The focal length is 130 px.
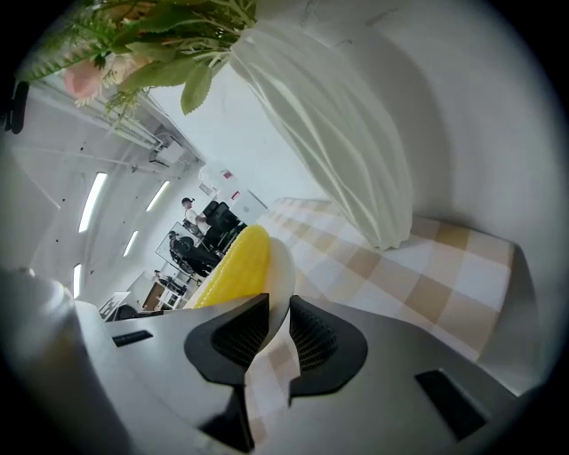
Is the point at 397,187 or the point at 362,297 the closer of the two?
the point at 397,187

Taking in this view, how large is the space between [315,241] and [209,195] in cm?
456.6

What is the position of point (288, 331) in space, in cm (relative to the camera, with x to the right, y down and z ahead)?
(0.9, 11.6, 13.1)

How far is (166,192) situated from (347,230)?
507.2 cm

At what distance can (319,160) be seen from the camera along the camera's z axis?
7.7cm

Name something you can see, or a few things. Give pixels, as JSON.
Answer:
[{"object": "corn", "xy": [236, 265]}]

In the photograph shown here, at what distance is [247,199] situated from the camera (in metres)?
1.595

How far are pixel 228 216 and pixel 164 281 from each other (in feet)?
11.893

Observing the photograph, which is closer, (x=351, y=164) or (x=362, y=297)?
(x=351, y=164)

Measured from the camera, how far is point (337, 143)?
0.201 ft

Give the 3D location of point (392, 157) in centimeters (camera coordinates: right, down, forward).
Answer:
(7.0, -4.5, 6.2)

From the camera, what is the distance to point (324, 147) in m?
0.066

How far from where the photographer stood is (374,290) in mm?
100

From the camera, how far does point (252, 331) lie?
0.078 m

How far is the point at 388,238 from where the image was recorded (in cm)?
10.4

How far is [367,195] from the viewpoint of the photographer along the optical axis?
78mm

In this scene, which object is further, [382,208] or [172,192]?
[172,192]

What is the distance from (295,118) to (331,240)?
0.155m
